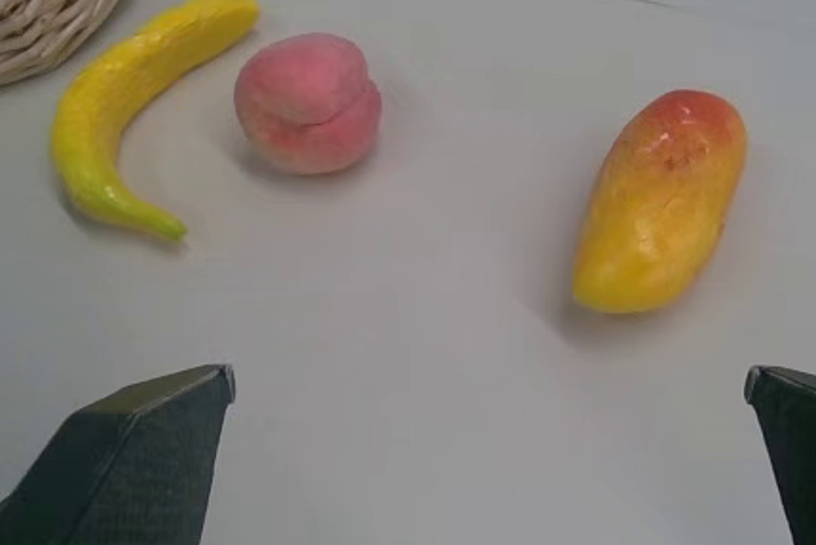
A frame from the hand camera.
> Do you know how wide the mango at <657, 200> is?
5.0 cm.
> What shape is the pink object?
Roundish, with a crease
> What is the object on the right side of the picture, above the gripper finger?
It looks like a mango, probably an artificial one.
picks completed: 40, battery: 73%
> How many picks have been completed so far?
So far, 40 picks have been completed.
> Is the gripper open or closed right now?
The gripper is open, with its two fingers spread wide apart.
